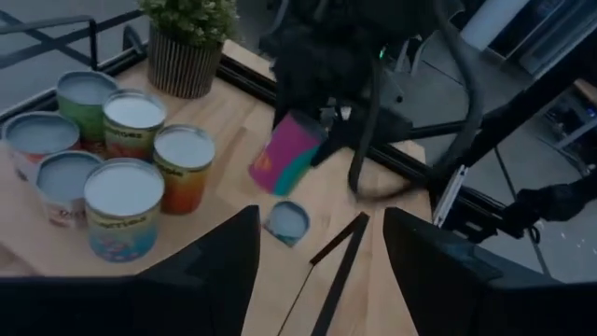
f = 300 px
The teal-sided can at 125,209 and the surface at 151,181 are 3.9 centimeters apart.
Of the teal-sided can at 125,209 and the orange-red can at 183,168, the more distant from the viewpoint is the orange-red can.
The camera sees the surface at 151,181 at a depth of 29.8 centimeters.
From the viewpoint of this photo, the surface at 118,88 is 36.9 centimeters away.
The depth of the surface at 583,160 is 436.9 centimeters.
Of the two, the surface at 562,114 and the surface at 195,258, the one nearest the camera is the surface at 195,258.
